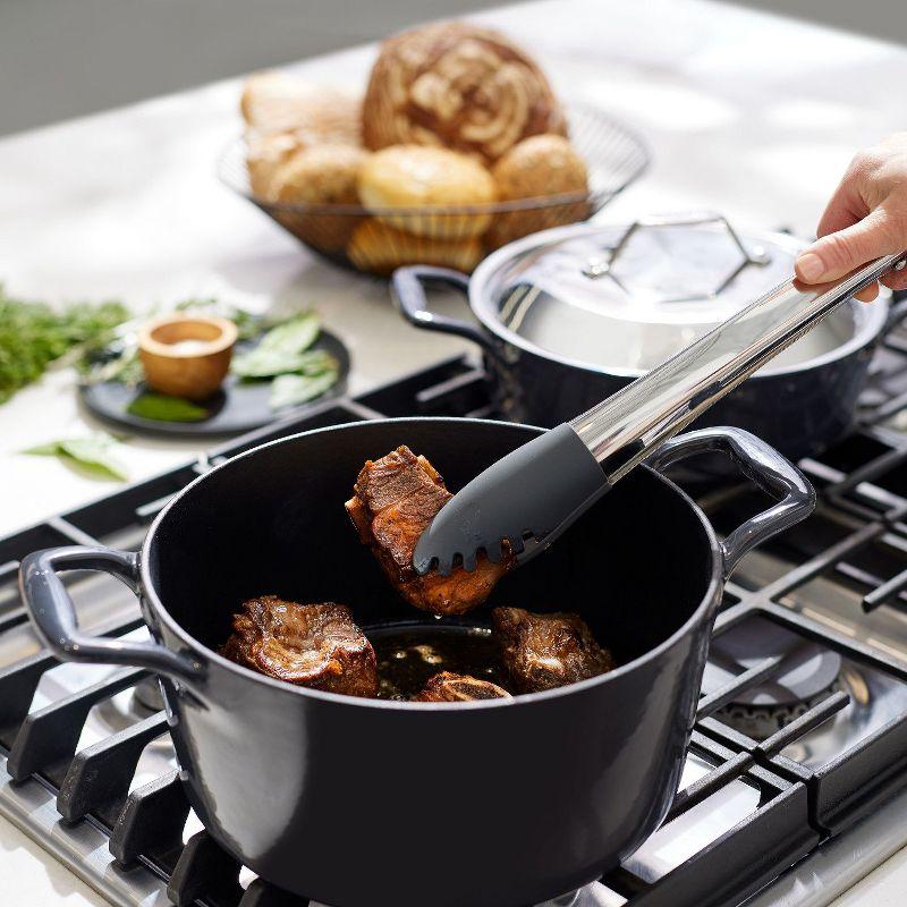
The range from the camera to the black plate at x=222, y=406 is 1.4 m.
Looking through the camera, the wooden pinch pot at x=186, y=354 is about 1.3 m away.
